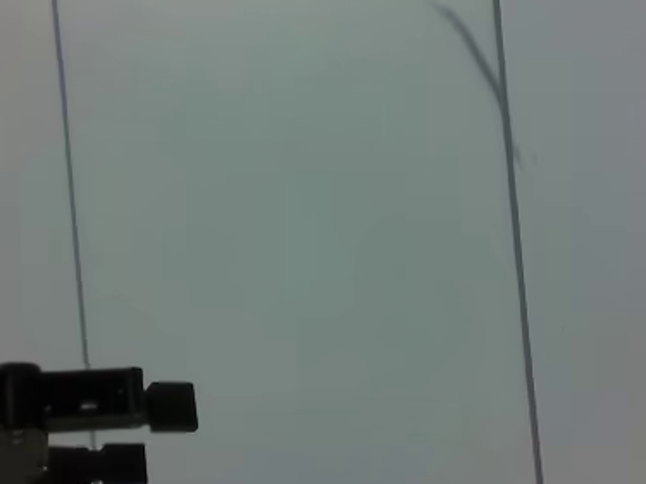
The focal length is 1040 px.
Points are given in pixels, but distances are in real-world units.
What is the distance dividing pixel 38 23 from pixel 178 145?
121mm

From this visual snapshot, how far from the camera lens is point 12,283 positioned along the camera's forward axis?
623mm

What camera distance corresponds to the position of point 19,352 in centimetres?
62.0

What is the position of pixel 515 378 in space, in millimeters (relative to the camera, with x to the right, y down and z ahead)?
(90, 64, 488)

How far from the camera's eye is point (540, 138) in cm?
47.7

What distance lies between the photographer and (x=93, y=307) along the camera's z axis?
1.958 ft

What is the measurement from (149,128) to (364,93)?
0.432 ft

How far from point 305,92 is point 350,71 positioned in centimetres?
2.7

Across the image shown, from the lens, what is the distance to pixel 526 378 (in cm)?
48.5

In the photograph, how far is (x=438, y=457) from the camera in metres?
0.507

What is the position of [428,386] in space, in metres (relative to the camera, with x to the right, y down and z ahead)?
(0.051, 0.071, 0.508)

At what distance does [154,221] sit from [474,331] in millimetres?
192

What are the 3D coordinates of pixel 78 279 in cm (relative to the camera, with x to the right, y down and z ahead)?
(-14.2, 2.2, 60.3)

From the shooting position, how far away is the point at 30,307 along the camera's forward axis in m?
0.617

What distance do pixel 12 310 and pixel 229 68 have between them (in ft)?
0.668

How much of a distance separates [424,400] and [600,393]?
8.5 cm

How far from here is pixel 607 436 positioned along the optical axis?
1.538 feet

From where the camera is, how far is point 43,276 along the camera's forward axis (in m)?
0.613
